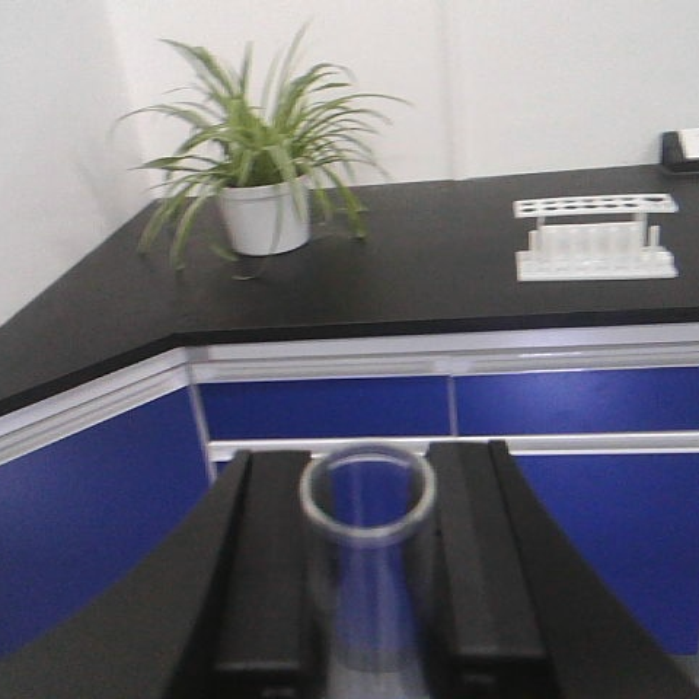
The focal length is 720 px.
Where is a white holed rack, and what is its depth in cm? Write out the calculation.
Position in the image: (610, 248)
Edges: (529, 238), (659, 236)
Size in the image = √((659 - 529)² + (238 - 236)²) = 130 px
True size ≈ 19.6 cm
Distance = focal length × true size / size in the image = 720 × 19.6 / 130 = 108.6 cm
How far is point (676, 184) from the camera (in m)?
1.414
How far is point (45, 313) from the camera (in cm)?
112.1
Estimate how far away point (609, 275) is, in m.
1.038
